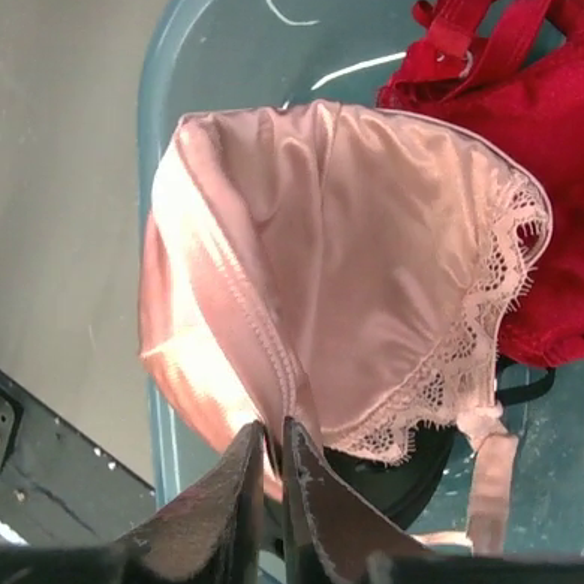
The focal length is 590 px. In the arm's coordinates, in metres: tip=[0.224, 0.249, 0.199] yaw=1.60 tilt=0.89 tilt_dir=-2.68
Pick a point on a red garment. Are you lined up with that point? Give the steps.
Red garment: pixel (572, 154)
Where the gripper would land, going straight down: (434, 365)
Offset right in the image ≈ 0.064 m
Offset up in the image ≈ 0.095 m
Image right, in the arm's axes = (cos(yaw), sin(yaw)) = (cos(1.60), sin(1.60)) = (-0.029, 1.000)
Image up, in the arm's axes = (-sin(yaw), cos(yaw)) = (-1.000, -0.029)
Move = offset right × image right + offset up × image up = 0.064 × (-0.029, 1.000) + 0.095 × (-1.000, -0.029) = (-0.097, 0.061) m
Target = tip + move = (0.224, 0.249) + (-0.097, 0.061) = (0.127, 0.310) m
Length of the move = √((-0.097)² + 0.061²) = 0.115 m
Lined up (within 0.02 m)? 0.115 ≥ 0.02, so no
